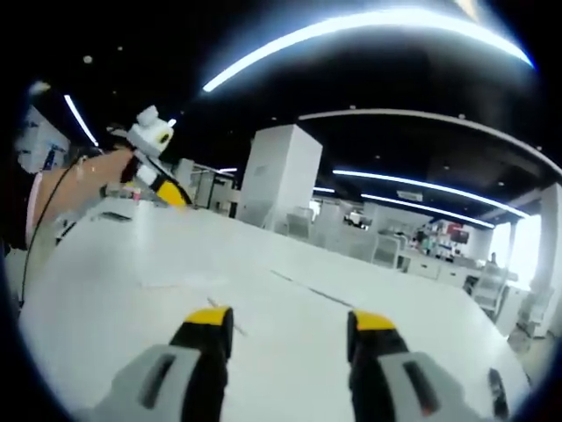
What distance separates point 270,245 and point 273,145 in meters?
2.594

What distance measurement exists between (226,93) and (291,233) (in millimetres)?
2465

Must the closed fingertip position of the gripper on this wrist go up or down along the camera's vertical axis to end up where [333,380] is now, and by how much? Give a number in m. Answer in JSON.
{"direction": "down", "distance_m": 0.113}

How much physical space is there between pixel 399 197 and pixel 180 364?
17.974ft

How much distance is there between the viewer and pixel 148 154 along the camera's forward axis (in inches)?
9.29

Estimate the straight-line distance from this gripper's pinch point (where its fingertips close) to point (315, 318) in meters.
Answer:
0.185

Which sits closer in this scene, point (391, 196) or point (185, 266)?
point (185, 266)

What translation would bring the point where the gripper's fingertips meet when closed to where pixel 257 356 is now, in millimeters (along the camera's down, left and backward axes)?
(94, 46, -41)

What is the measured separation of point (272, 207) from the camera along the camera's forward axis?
2742 mm

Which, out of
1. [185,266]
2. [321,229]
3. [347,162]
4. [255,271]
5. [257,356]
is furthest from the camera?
[347,162]

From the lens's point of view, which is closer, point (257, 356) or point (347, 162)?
point (257, 356)

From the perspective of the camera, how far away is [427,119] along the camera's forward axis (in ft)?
5.974

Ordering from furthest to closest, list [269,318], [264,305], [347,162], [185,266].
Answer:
[347,162] > [185,266] > [264,305] > [269,318]

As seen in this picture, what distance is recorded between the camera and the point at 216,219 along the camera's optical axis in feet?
4.228

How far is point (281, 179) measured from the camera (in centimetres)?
273.9

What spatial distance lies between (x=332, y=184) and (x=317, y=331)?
4.950m

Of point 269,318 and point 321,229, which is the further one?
point 321,229

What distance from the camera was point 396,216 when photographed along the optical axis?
471.5cm

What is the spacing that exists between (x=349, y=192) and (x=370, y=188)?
58.8 centimetres

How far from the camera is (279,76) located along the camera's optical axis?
1.879 m

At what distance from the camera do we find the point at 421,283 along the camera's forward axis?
1.900 feet

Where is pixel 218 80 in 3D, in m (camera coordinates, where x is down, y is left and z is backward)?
(-1.833, 0.885, -1.685)

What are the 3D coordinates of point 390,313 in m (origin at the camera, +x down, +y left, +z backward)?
(0.189, -0.218, -0.318)

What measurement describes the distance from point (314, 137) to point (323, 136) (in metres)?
0.179

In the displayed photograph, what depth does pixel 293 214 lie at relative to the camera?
252.2cm

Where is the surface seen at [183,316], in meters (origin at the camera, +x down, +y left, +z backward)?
(0.124, 0.141, -0.199)

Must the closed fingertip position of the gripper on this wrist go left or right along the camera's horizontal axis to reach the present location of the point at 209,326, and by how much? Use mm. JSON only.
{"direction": "left", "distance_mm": 50}
